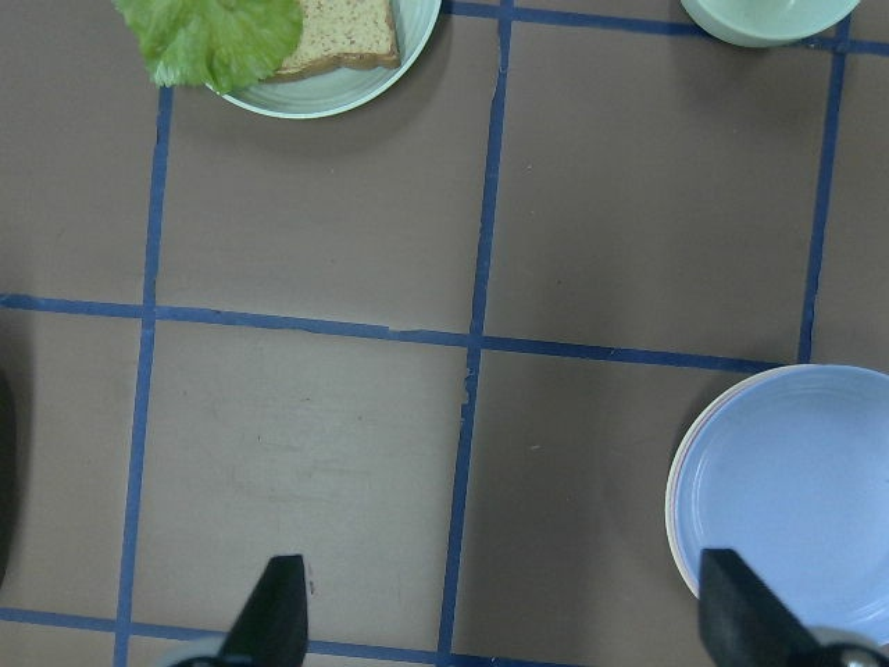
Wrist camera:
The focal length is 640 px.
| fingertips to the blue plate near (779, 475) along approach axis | 30.7cm. |
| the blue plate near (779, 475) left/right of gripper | Right. |
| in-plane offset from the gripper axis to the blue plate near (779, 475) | Right by 22.9cm / down by 8.0cm. |
